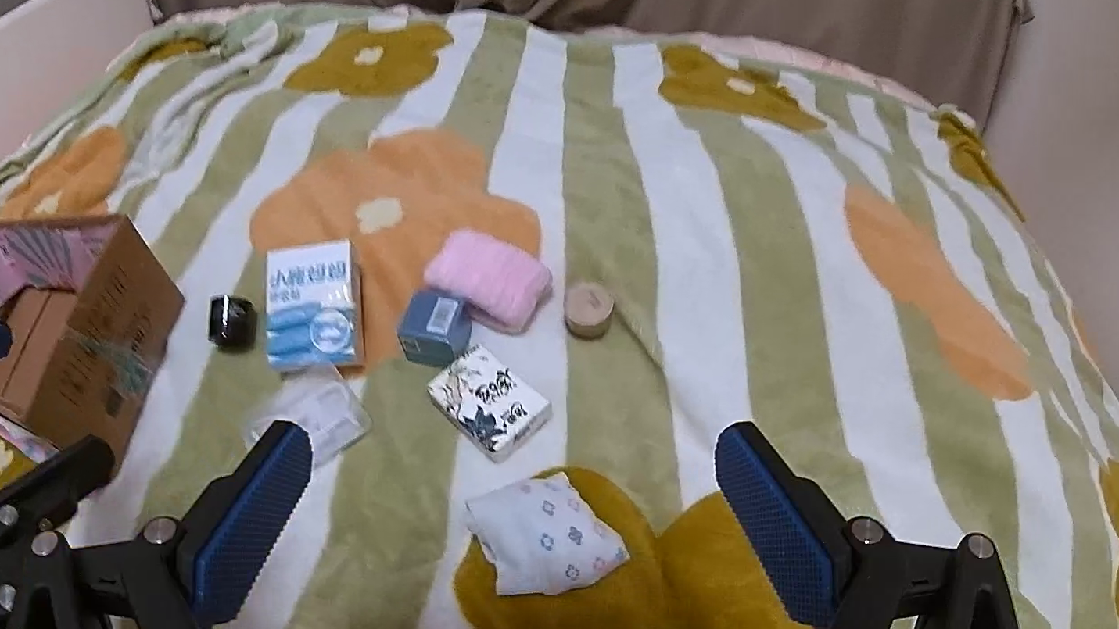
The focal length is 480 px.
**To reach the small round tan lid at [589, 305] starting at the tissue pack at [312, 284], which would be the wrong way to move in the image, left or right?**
left

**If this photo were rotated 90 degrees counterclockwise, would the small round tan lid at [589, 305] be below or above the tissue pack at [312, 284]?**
above

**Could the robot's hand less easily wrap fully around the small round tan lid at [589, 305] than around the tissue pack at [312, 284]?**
no

